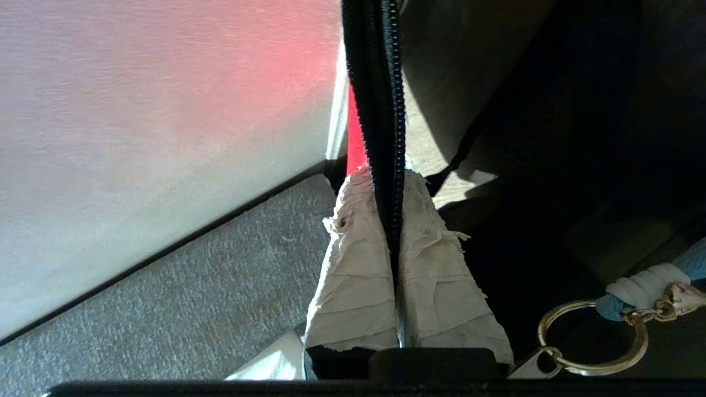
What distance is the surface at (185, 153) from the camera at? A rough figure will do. 34 cm from the camera.
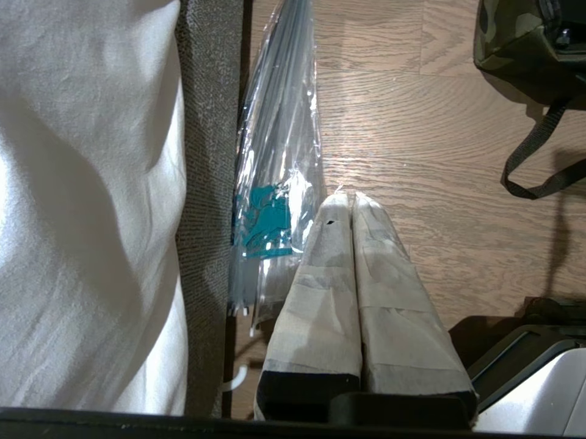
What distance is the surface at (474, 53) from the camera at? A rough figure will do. 60 cm from the camera.
